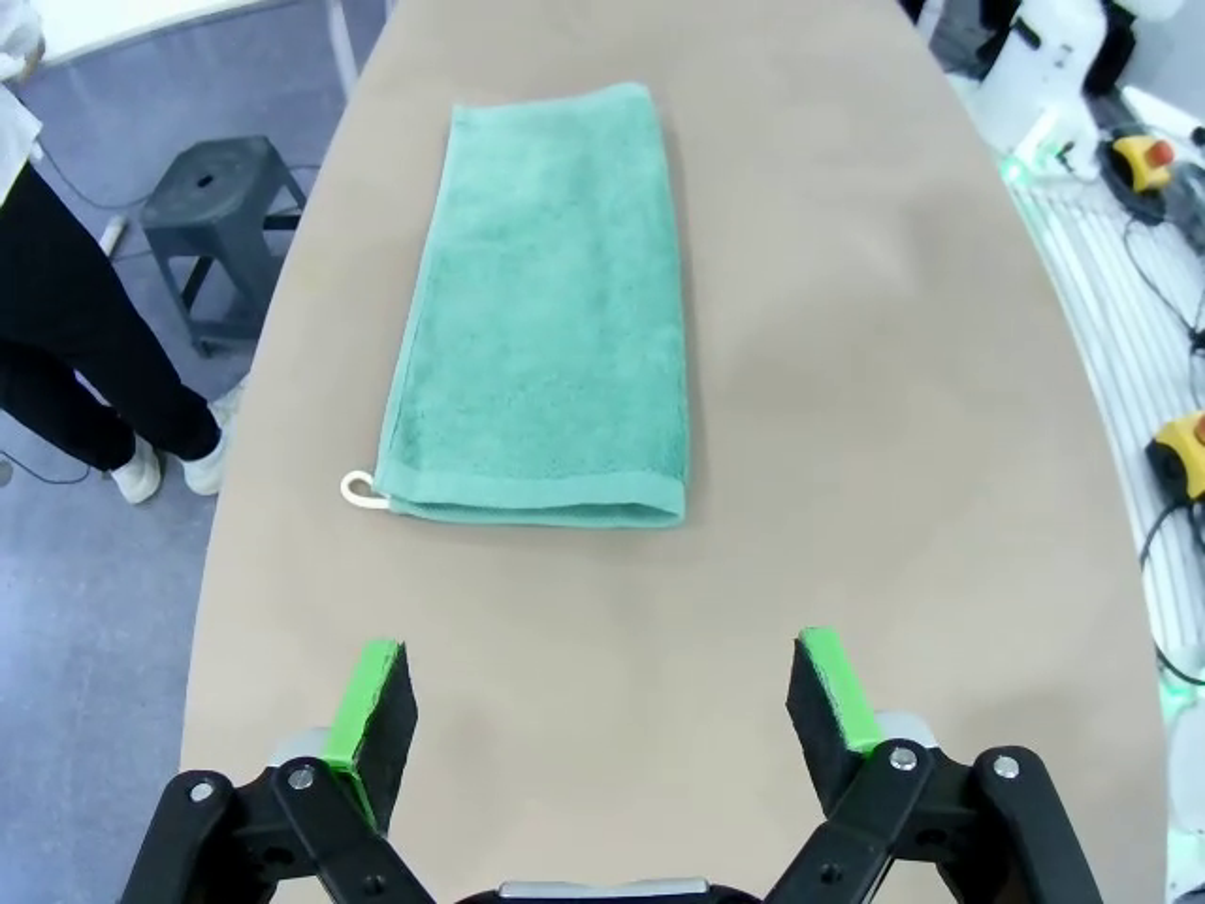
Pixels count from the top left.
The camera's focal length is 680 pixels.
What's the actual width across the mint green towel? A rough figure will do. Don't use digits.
seven inches
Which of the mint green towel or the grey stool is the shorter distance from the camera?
the mint green towel
